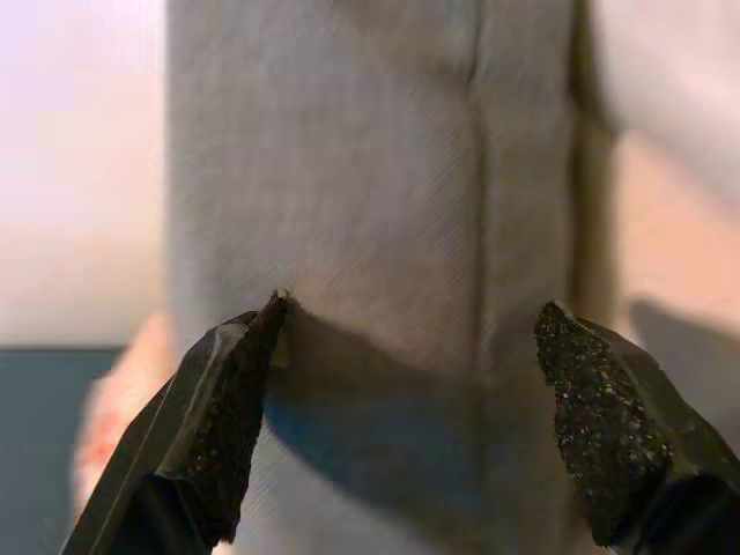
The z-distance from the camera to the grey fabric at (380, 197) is 100 millimeters.
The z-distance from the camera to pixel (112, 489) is 66 millimeters.
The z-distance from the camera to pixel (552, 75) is 120 millimeters.
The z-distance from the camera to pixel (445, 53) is 101 millimeters.
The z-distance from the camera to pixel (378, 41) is 98 millimeters.
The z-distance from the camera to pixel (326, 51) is 100 millimeters.
